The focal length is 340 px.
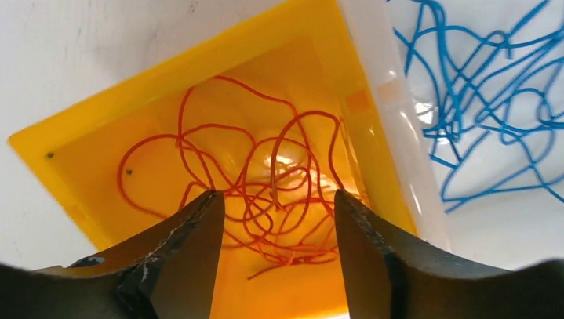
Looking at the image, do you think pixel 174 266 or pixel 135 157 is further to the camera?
pixel 135 157

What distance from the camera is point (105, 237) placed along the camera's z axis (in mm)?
137

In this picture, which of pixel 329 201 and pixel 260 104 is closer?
pixel 260 104

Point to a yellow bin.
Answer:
(102, 121)

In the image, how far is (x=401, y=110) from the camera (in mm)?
104

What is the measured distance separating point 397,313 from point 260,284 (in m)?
0.18

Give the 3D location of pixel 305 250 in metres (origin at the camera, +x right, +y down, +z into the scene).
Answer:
(0.016, 0.060, 0.226)

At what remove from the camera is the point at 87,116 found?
0.378 ft

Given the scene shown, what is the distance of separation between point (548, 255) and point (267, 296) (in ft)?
0.60

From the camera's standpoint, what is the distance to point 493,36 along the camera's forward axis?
6.36 inches

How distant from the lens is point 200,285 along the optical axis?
0.10 m

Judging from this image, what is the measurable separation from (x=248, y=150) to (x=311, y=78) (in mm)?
56

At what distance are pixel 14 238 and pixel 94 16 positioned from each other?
17.9 centimetres

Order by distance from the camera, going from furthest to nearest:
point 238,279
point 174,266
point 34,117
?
1. point 238,279
2. point 34,117
3. point 174,266

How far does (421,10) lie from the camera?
159 mm

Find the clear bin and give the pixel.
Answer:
(369, 59)

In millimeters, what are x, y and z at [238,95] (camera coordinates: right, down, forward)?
(-23, -34, 182)

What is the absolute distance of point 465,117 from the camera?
17.9cm

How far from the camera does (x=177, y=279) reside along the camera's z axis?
82 millimetres
